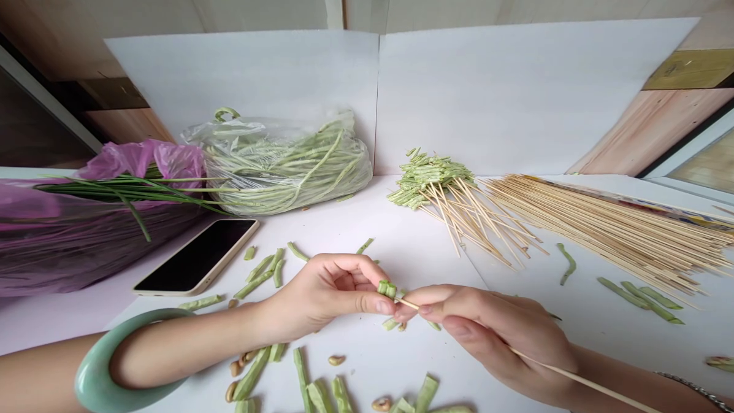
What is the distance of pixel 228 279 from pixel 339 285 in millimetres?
159

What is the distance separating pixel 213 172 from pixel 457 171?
422 millimetres

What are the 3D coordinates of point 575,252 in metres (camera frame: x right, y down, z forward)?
(0.286, 0.084, 0.281)

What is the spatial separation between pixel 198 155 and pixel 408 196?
14.73 inches

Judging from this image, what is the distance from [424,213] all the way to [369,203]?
11.0 centimetres

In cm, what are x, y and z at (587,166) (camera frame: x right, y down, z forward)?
(58.9, -14.3, 54.8)

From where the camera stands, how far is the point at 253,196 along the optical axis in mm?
314

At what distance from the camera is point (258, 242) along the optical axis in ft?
0.952

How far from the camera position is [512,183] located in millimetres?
464

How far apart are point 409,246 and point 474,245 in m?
0.093

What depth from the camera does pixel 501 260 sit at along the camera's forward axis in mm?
266

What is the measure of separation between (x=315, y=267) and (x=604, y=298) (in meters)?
0.317

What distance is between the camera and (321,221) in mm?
339

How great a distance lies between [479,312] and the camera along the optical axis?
0.352ft

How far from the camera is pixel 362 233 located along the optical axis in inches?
12.18

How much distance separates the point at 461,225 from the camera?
31.7 centimetres

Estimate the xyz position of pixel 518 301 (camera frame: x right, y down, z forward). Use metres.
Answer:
(0.092, 0.077, 0.123)

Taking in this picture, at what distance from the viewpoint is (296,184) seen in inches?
12.82
